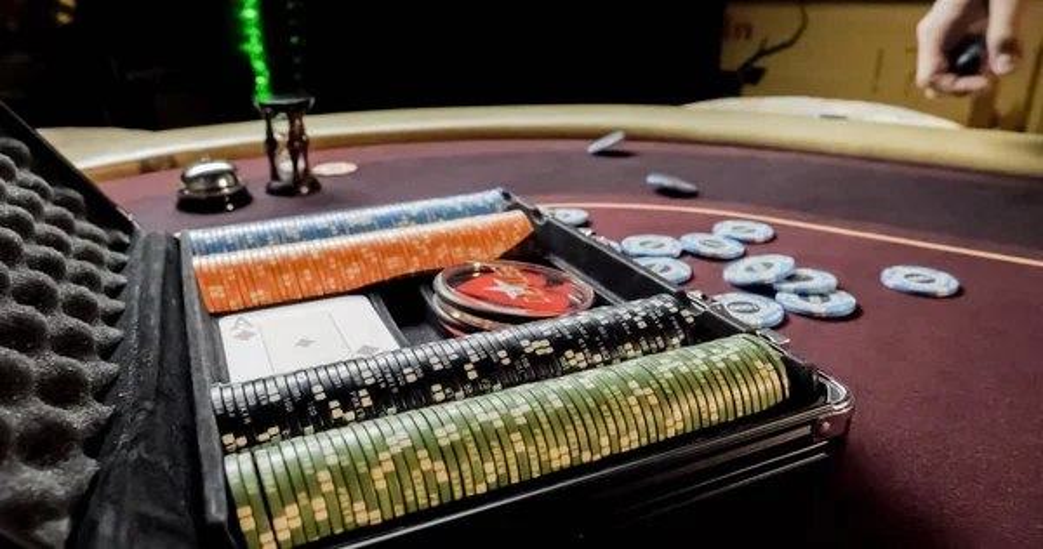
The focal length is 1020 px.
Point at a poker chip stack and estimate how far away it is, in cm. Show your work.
Position in the image: (447, 370)
Edge pixels: (218, 419), (697, 315)
Apparent size = √((697 - 218)² + (419 - 315)²) = 490 px
True size ≈ 18.0 cm
Depth = focal length × true size / apparent size = 1020 × 18.0 / 490 = 37.5 cm
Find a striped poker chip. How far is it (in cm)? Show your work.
Position in the image: (920, 280)
Edge pixels: (880, 275), (958, 285)
Apparent size = √((958 - 880)² + (285 - 275)²) = 79 px
True size ≈ 3.9 cm
Depth = focal length × true size / apparent size = 1020 × 3.9 / 79 = 50.4 cm
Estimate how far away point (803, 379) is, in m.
0.372
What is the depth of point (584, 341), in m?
0.394
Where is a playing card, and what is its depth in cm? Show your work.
Position in the image: (301, 336)
Edge pixels: (223, 348), (385, 325)
Apparent size = √((385 - 223)² + (348 - 325)²) = 164 px
True size ≈ 7.2 cm
Depth = focal length × true size / apparent size = 1020 × 7.2 / 164 = 44.8 cm
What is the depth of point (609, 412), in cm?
34.7
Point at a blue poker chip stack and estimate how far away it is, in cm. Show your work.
Position in the image: (345, 221)
Edge pixels: (192, 242), (504, 200)
Apparent size = √((504 - 192)² + (242 - 200)²) = 315 px
True size ≈ 16.1 cm
Depth = focal length × true size / apparent size = 1020 × 16.1 / 315 = 52.1 cm
